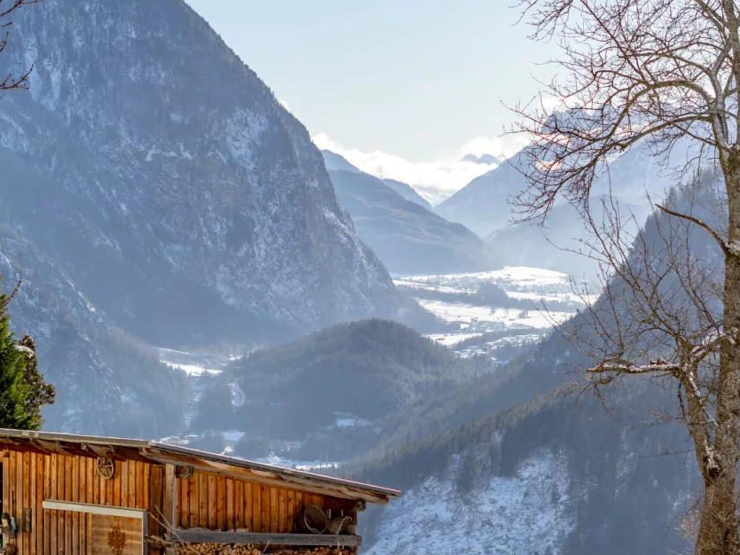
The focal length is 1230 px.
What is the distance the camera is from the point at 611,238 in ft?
44.4

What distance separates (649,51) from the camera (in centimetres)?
1355

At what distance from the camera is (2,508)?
22.6 metres

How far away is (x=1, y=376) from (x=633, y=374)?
48.1 feet

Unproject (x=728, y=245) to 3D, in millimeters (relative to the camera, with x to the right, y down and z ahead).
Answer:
(3927, -359, 13417)

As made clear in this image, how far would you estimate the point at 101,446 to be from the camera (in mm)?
18897

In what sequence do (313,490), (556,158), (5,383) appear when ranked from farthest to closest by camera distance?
1. (5,383)
2. (313,490)
3. (556,158)

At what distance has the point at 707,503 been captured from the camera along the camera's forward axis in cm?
1409

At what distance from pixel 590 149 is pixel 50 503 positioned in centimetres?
1176

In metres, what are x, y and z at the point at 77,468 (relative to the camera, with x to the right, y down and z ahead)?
(-4.73, 3.08, 20.28)

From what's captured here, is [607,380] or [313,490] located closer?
[607,380]

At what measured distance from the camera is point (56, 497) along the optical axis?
68.1 feet

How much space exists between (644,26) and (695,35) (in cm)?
69

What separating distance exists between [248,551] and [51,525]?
3.78 meters

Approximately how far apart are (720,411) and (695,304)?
133cm

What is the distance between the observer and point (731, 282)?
1366 centimetres

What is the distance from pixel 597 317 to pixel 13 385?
48.1 feet

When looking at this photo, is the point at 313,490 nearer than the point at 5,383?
Yes

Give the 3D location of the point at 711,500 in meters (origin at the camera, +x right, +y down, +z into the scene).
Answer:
(3.84, 2.50, 13.98)

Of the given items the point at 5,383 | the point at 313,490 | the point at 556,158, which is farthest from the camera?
the point at 5,383

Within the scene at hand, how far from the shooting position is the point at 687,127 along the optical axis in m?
14.2

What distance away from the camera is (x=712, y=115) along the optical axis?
1352cm

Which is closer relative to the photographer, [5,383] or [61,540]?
[61,540]
